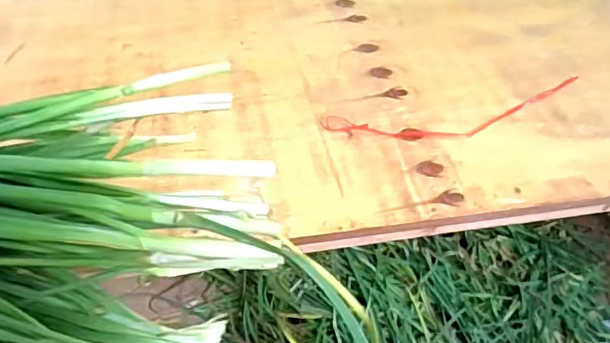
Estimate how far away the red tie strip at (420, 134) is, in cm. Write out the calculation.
Opposite edges: (320, 123), (574, 81)
Real size ~ 28.5 cm
Apparent size = sqrt((574 - 320)**2 + (123 - 81)**2) = 257 px
Focal length ~ 520 px
Distance from the camera = focal length * real size / apparent size = 520 * 28.5 / 257 = 57.7 cm
